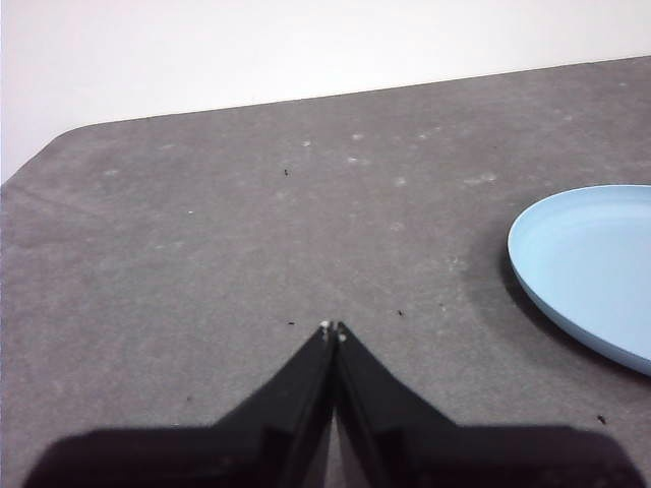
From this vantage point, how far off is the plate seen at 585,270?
Roughly 32 centimeters.
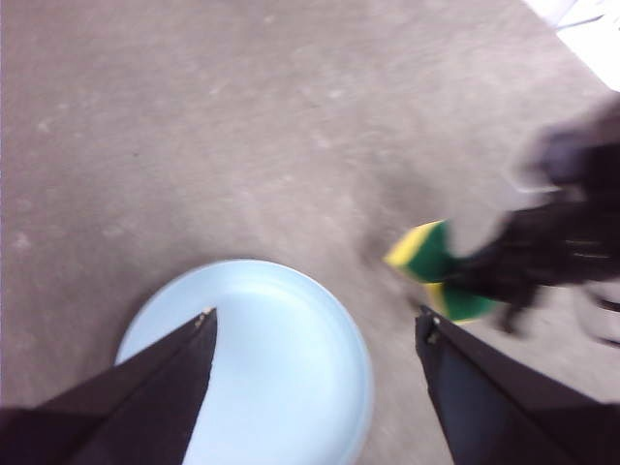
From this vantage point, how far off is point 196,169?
Roughly 46 centimeters.
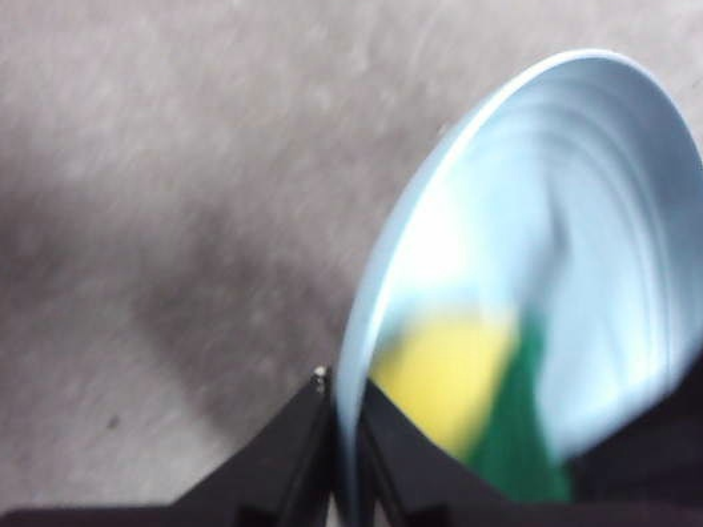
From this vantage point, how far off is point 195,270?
Roughly 26 centimeters.
